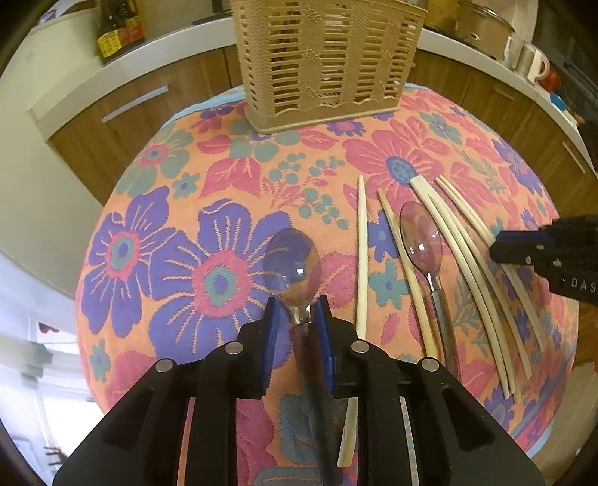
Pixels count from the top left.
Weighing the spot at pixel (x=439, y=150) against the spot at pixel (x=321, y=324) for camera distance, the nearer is the spot at pixel (x=321, y=324).
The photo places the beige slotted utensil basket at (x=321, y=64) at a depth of 15 centimeters.
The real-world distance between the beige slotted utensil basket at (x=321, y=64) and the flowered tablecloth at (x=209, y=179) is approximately 14 centimeters.
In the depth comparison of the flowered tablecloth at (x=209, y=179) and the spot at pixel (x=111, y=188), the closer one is the flowered tablecloth at (x=209, y=179).
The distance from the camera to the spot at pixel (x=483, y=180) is 18 centimeters.
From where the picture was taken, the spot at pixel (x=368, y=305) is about 13 centimeters away.
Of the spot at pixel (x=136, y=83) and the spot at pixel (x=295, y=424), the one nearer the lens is the spot at pixel (x=295, y=424).
